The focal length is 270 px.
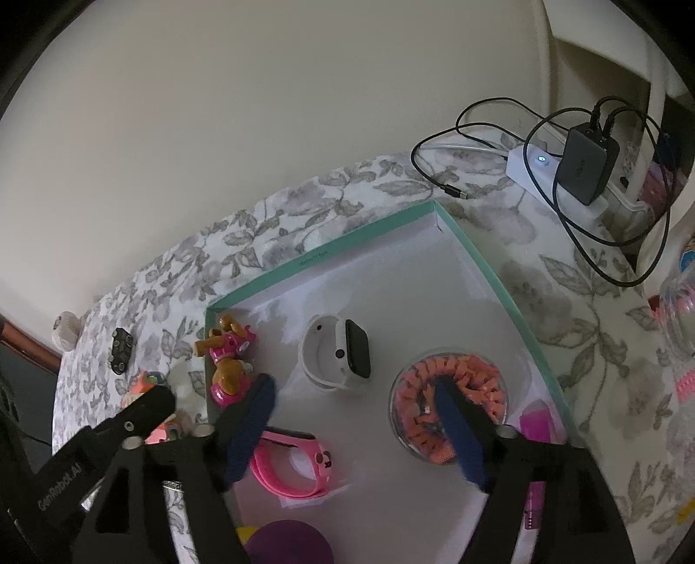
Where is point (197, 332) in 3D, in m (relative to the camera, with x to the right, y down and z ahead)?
(-0.170, 0.029, 0.257)

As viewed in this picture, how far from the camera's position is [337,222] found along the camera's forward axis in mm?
256

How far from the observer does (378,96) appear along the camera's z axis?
0.263 m

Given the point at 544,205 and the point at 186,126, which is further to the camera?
the point at 186,126

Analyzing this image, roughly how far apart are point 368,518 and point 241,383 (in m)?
0.128

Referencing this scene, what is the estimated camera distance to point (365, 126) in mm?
298

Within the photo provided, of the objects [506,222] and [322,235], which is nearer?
[506,222]

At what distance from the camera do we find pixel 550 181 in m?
0.178

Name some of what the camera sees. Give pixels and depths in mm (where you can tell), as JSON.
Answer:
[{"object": "black charger", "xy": [582, 162]}, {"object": "teal-rimmed white box", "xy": [313, 256], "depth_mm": 219}, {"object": "white smartwatch", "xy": [336, 354], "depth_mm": 157}, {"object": "clear jar", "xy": [680, 316]}, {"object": "pink watch", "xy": [293, 468], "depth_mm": 161}, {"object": "purple disc", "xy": [286, 542]}]

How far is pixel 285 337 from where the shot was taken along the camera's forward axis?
215 mm

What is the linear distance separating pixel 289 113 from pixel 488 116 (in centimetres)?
28.4

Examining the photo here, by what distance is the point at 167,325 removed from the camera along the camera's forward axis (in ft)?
0.930

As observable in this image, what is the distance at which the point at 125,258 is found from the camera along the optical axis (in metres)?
0.395

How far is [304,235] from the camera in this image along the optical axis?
0.262 meters

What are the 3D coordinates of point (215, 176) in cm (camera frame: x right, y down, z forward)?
(-19.9, -18.9, 32.0)

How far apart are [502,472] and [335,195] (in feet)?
0.984

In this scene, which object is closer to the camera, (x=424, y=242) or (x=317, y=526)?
(x=317, y=526)

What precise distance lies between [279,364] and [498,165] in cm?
30.8
